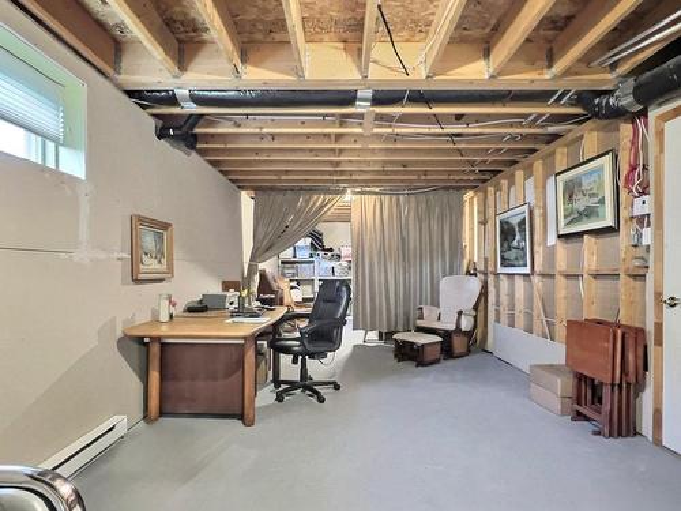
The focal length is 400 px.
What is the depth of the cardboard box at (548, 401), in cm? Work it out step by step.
Edges: (529, 392), (571, 409)
Physical size ≈ 37.1 cm
Size in the image = √((571 − 529)² + (409 − 392)²) = 45 px
Depth = focal length × physical size / size in the image = 400 × 37.1 / 45 = 329.8 cm
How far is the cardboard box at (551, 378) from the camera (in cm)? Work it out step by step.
Edges: (529, 380), (572, 380)
Physical size ≈ 36.1 cm
Size in the image = 572 − 529 = 43 px
Depth = focal length × physical size / size in the image = 400 × 36.1 / 43 = 335.8 cm
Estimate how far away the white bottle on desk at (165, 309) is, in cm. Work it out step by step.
Edges: (165, 293), (165, 322)
Physical size ≈ 23.8 cm
Size in the image = 322 − 293 = 29 px
Depth = focal length × physical size / size in the image = 400 × 23.8 / 29 = 328.3 cm
